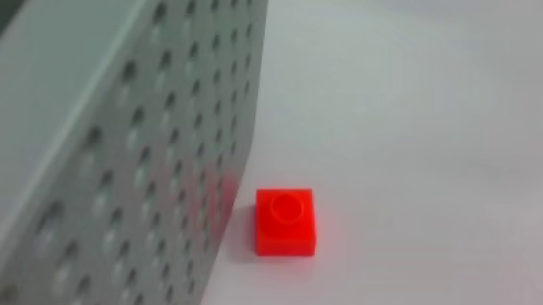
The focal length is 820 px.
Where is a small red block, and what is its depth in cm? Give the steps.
Position in the image: (284, 209)
Edges: (285, 189), (285, 255)
Size in the image = 255 − 189 = 66 px
Physical size ≈ 1.8 cm
Distance from the camera = focal length × physical size ÷ size in the image = 820 × 1.8 ÷ 66 = 22.4 cm
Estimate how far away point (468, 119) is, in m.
0.25
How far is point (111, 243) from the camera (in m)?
0.12
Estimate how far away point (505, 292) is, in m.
0.22
